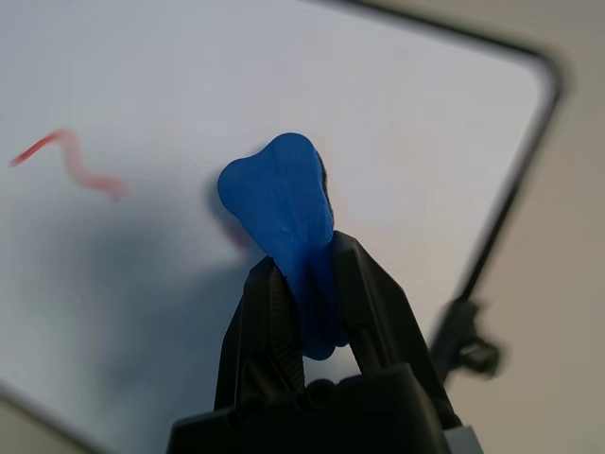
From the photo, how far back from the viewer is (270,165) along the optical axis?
12.7 cm

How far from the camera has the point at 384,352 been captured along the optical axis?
3.14 inches

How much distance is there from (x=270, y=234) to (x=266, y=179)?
19mm

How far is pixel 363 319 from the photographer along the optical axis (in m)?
0.086

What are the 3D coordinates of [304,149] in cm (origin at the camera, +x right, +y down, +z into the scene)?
(0.3, -2.6, 12.6)

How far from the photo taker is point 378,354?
8.0 cm

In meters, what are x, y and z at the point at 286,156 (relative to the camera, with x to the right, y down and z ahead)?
(-0.004, -0.024, 0.126)

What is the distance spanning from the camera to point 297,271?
120 mm

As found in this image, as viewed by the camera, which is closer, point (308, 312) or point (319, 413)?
point (319, 413)

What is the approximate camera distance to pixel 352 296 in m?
0.092

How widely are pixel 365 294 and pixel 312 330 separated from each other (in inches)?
1.51

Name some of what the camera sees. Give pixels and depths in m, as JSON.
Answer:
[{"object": "eraser", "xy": [279, 202], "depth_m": 0.124}]

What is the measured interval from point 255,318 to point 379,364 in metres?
0.034

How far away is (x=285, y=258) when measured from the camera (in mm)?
121

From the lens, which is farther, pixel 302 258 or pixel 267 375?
pixel 302 258

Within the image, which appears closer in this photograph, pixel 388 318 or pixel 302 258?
pixel 388 318

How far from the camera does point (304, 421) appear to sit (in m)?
0.065
